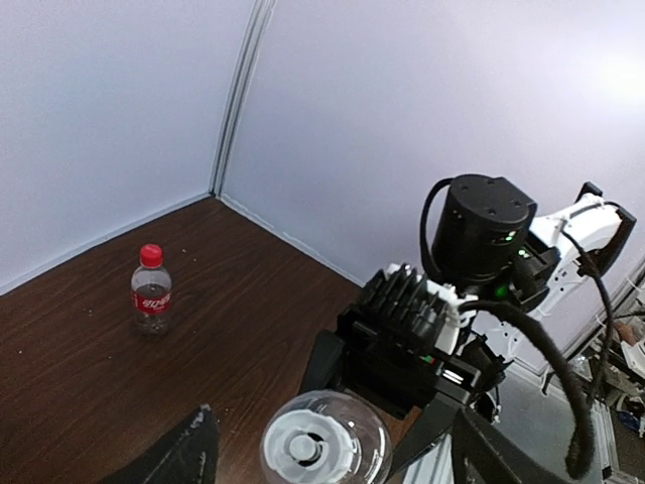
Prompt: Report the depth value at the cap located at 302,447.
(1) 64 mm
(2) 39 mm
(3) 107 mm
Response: 3

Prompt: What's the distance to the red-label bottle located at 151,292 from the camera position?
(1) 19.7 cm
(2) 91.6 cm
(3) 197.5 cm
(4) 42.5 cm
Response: 4

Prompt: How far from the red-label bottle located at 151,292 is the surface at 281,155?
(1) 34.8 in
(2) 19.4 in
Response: 2

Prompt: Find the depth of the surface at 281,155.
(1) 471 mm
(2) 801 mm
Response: 2

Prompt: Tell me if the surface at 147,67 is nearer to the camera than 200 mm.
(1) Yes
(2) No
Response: 2

